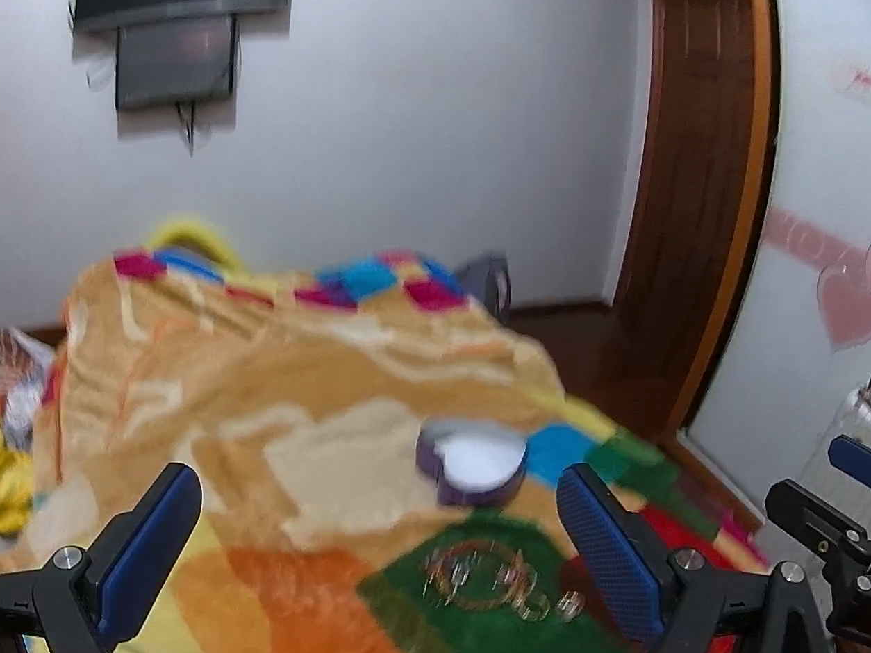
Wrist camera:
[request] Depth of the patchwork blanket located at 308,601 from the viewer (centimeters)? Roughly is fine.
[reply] 22 cm
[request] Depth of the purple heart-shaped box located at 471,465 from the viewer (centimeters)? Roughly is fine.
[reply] 35 cm
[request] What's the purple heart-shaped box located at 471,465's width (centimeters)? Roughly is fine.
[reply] 10 cm
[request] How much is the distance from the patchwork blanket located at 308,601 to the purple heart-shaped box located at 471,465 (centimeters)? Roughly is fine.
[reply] 18 cm
